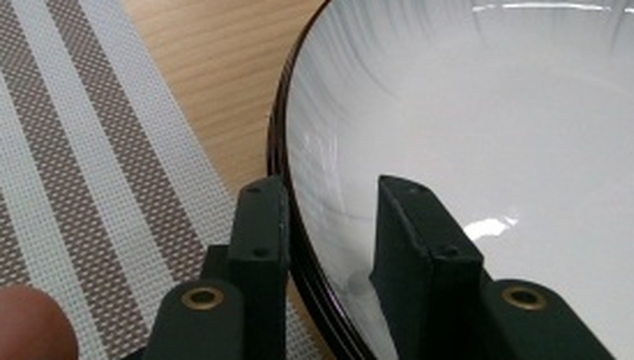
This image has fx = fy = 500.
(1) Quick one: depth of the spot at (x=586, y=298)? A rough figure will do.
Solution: 13 centimeters or so.
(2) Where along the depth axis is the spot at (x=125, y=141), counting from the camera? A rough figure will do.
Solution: It's roughly 15 centimeters from the lens.
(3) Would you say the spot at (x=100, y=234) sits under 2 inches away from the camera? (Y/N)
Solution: N
